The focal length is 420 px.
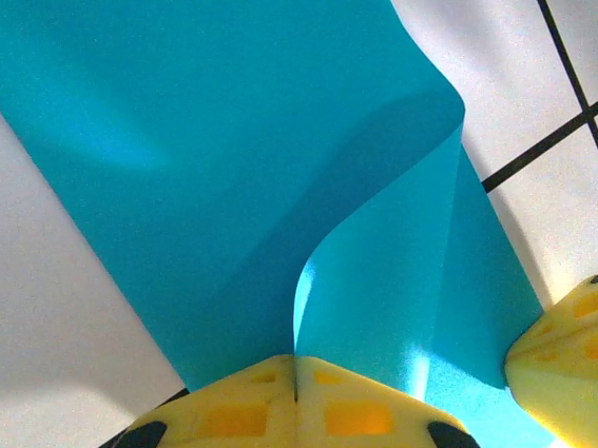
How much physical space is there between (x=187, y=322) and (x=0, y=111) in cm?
5.7

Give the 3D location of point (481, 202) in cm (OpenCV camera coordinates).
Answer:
(5.3, -0.6, 12.4)

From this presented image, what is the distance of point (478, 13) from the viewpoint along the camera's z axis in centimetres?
12.7

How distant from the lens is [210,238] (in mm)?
95

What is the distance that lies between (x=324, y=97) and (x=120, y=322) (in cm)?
7.2

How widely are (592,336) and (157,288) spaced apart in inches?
4.24

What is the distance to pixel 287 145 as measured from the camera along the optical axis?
10.2cm

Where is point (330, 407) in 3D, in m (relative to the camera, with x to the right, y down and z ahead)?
(0.005, 0.031, 0.071)

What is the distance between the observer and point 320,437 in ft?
0.198

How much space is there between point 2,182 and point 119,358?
0.043 metres

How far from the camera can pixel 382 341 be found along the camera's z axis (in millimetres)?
108

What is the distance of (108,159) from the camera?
8.7 centimetres

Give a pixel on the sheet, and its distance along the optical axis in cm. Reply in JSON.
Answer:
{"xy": [192, 129], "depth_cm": 9.4}

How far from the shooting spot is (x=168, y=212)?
92mm

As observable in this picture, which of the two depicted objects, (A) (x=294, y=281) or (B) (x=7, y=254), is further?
(A) (x=294, y=281)

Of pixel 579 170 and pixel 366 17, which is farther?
pixel 579 170

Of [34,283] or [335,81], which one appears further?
[335,81]

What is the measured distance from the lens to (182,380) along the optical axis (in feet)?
0.298
